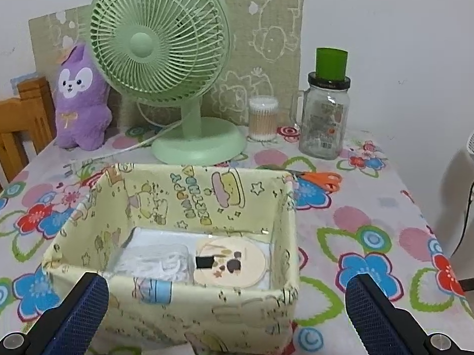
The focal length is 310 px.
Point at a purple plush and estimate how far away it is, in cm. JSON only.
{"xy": [81, 99], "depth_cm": 53.5}
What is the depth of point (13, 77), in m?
0.599
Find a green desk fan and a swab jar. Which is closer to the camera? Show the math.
Green desk fan: pixel (161, 49), depth ≈ 36.3 cm
Swab jar: pixel (262, 119), depth ≈ 56.1 cm
Depths: 36.3 < 56.1
Closer to the camera: green desk fan
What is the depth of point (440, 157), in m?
0.665
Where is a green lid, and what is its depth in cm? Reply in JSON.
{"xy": [331, 65], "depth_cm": 43.8}
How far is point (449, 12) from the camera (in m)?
0.457
